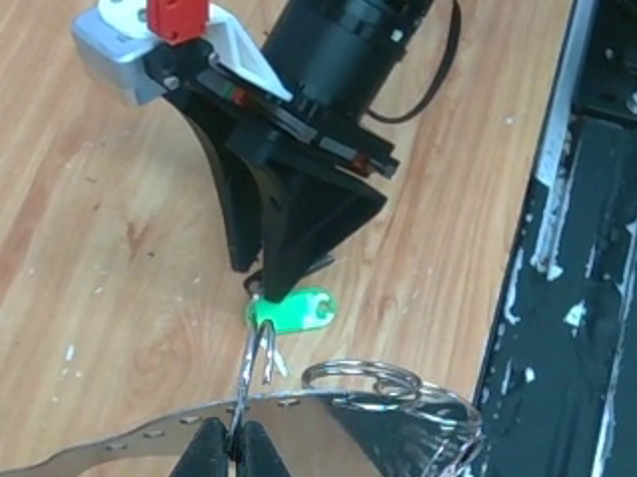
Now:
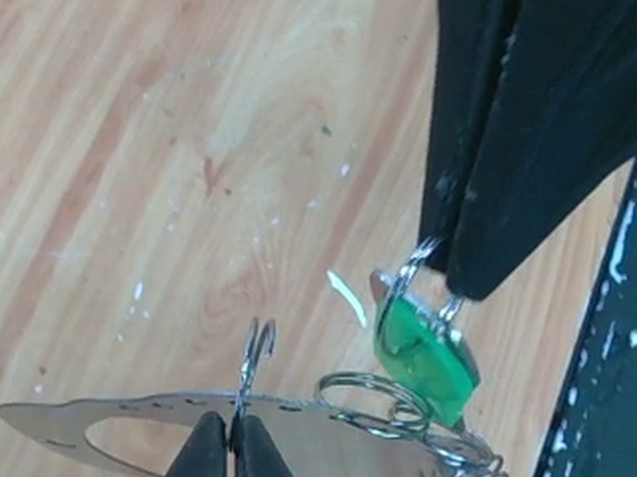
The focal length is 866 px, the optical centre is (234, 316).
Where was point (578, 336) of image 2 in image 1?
[479, 375]
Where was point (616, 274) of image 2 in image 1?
[510, 316]
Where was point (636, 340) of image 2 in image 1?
[530, 375]
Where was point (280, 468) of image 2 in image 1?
on the gripper
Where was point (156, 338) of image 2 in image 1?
[89, 397]
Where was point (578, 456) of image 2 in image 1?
out of view
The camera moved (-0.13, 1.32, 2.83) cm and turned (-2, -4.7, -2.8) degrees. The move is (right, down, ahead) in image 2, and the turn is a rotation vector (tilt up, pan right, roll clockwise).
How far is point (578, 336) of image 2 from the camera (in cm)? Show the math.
In image 1: (479, 375)
Lens distortion: small
With the camera's turn undone = (479, 375) rotated by (2, 4.7, 2.8) degrees = (555, 360)
Disparity in y = 360 - 336 = 24 px
Pixels from centre = 360 - 316 = 44 px
Depth = (focal length * move down - pixels from centre * move ahead) / disparity = (866 * 1.32 - 44 * 2.83) / 24 = (1143.12 - 124.52) / 24 = 1018.6 / 24 = 42.4 cm
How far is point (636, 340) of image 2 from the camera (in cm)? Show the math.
In image 1: (530, 375)
Lens distortion: small
With the camera's turn undone = (530, 375) rotated by (2, 4.7, 2.8) degrees = (608, 363)
Disparity in x = 608 - 636 = -28 px
Pixels from centre = 608 - 234 = 374 px
Depth = (focal length * move right - pixels from centre * move ahead) / disparity = (866 * (-0.13) - 374 * 2.83) / (-28) = (-112.58 - 1058.42) / (-28) = -1171 / (-28) = 41.8 cm
